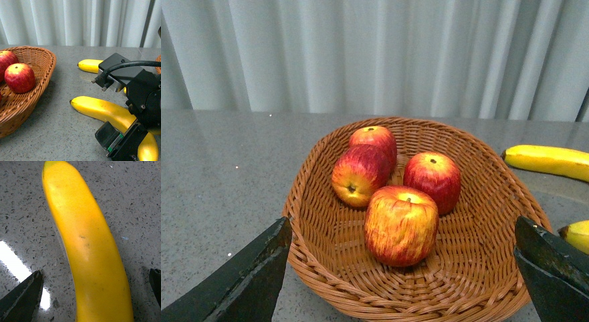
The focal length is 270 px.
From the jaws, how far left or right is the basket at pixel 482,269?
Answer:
Right: 93 millimeters
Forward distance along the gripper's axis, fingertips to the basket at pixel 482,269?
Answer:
90 millimeters
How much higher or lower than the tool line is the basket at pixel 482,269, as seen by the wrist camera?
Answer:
Down: 140 millimeters
